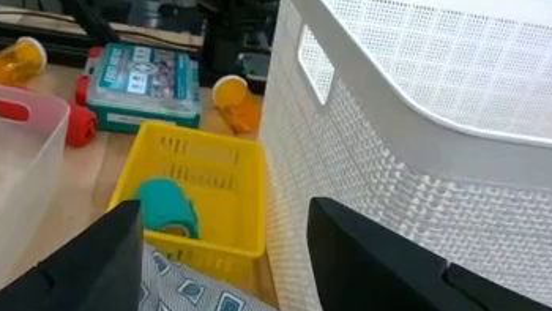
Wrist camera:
### Please tell me whether the surface at (513, 270) or the surface at (182, 284) is farther from the camera.
surface at (182, 284)

### Depth-wise, which is further back, the surface at (156, 57) or the surface at (349, 218)?
surface at (156, 57)

### How far is the surface at (182, 284) to the surface at (391, 89), in centimeters? Number only.
17

### Is the surface at (158, 38) or is the surface at (391, 89) the farther one from the camera?
surface at (158, 38)

### Please give distance of the surface at (156, 57) from the surface at (513, 270). (in centimeters) Number only.
47

